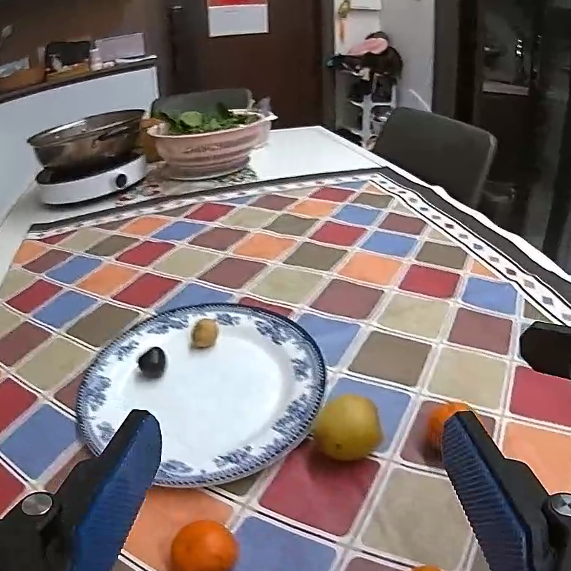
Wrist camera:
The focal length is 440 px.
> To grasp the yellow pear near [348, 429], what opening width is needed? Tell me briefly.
Something like 47mm.
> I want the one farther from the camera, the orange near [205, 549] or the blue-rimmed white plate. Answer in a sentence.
The blue-rimmed white plate lies farther out.
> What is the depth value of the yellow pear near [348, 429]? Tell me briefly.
Estimated at 286mm.
